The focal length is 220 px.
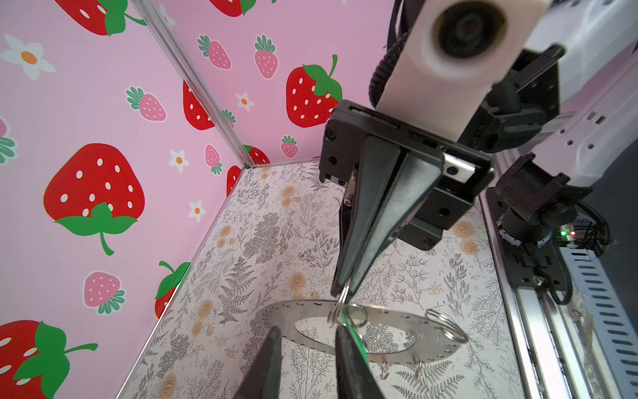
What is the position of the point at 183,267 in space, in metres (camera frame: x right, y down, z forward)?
(-0.372, 0.158, 0.657)

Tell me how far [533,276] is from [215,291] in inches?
25.14

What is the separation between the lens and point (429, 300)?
39.4 centimetres

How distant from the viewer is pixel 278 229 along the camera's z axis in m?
0.613

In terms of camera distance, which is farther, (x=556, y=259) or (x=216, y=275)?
(x=216, y=275)

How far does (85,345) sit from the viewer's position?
0.456 metres

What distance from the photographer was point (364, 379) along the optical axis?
6.5cm

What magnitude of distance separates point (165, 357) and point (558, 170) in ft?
2.517

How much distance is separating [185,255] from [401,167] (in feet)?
2.301

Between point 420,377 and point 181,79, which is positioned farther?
point 181,79

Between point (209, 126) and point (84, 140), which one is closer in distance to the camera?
point (84, 140)

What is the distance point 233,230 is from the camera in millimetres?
670

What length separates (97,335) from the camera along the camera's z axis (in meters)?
0.474

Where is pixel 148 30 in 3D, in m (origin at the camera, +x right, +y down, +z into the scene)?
(-0.417, -0.435, 0.578)

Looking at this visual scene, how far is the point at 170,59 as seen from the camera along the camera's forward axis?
0.631 meters

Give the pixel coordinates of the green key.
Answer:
[362, 346]

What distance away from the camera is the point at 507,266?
37.7 centimetres

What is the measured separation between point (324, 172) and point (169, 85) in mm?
685
